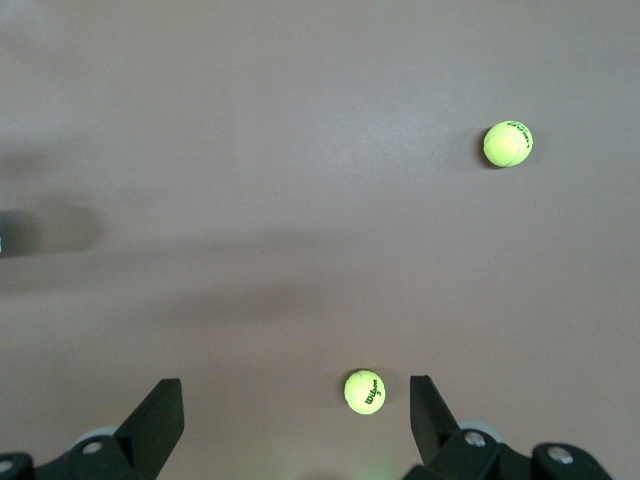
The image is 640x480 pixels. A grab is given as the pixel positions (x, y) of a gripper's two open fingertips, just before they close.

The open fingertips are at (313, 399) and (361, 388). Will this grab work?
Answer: No

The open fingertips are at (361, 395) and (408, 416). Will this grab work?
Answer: No

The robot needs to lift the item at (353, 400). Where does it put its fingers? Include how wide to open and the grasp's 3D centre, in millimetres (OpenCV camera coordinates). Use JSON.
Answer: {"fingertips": [[339, 393], [389, 385]], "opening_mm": 85, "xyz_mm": [70, 247, 644]}

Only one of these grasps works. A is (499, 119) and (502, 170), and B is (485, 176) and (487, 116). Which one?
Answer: A

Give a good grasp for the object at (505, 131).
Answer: [[501, 115], [507, 173]]

